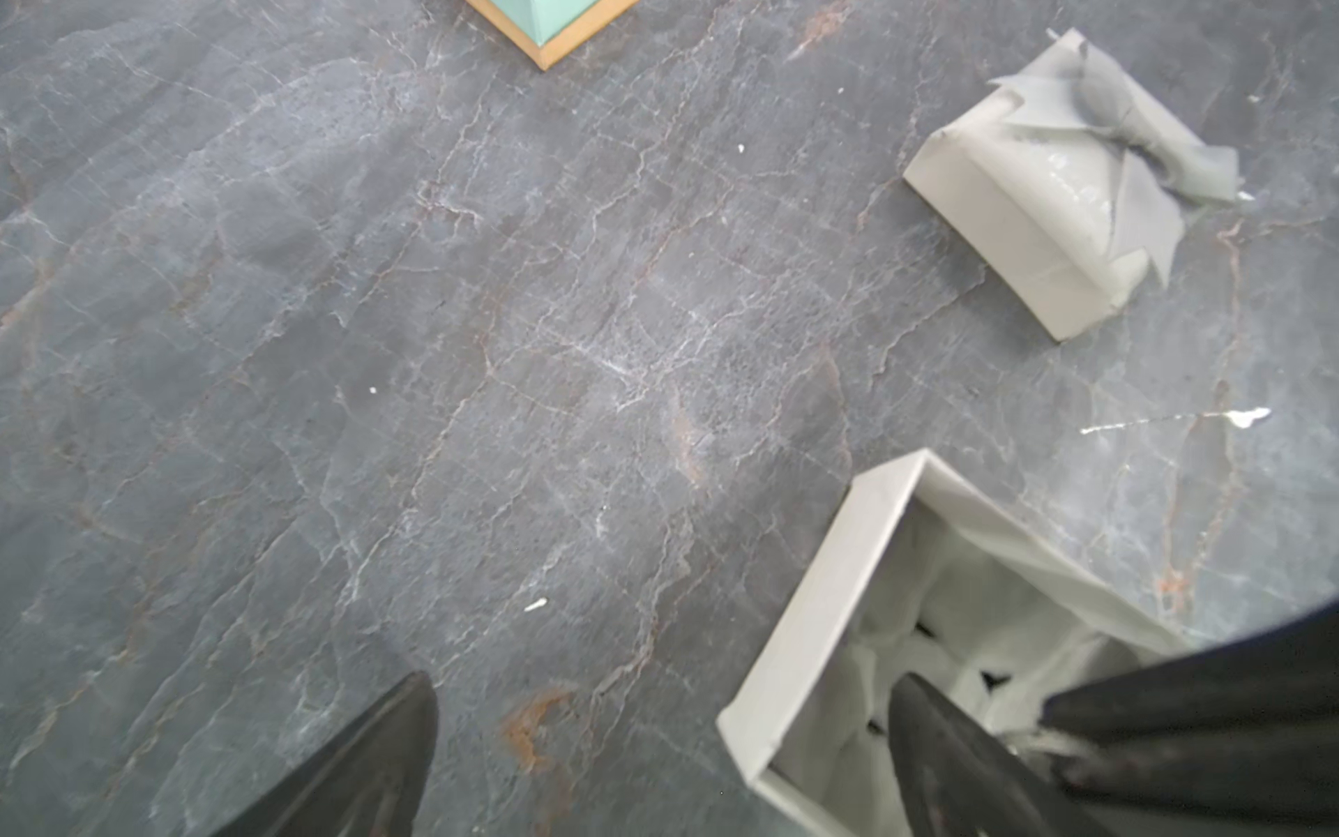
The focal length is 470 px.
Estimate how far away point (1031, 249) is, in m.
0.146
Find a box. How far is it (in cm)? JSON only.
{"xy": [1020, 187], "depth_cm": 14.1}
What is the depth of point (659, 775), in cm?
11.3
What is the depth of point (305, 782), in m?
0.065
